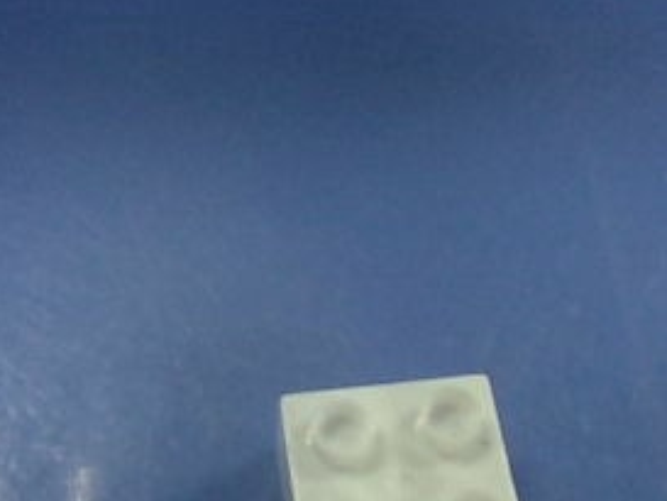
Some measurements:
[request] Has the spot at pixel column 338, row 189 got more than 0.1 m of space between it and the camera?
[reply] yes
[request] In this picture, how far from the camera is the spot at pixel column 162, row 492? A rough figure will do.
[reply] Estimated at 18 cm.
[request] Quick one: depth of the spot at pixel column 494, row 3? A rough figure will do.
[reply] It's 24 cm away.
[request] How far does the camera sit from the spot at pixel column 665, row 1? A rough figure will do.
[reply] About 25 cm from the camera.
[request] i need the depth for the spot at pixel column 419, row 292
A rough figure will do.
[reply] I'd say 20 cm.
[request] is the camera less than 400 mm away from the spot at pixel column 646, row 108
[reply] yes
